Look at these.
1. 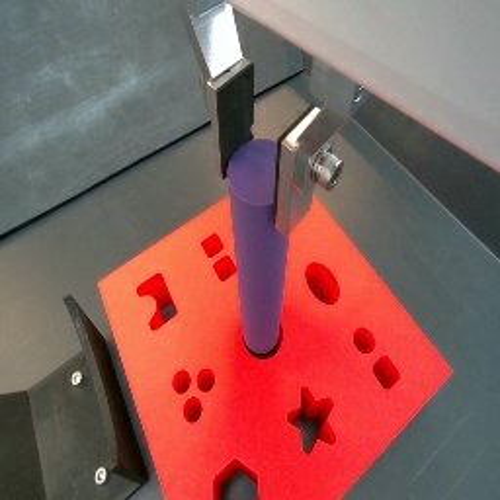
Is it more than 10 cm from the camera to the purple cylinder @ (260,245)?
yes
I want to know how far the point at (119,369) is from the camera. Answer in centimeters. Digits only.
30.2
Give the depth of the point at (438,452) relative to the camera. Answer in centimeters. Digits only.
26.5
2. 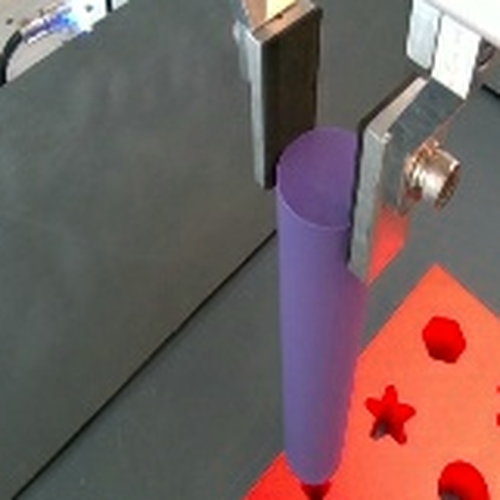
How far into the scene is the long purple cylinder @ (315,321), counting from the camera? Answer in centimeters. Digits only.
17.3
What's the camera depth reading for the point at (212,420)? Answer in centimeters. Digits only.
42.1
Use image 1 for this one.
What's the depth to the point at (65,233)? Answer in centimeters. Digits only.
38.2
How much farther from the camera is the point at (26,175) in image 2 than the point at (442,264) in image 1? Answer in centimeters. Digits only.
6.4
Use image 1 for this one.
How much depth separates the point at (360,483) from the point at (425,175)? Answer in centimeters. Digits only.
13.6
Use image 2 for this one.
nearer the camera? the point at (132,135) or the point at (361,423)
point at (361,423)
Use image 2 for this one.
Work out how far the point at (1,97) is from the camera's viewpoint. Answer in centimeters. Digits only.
40.4
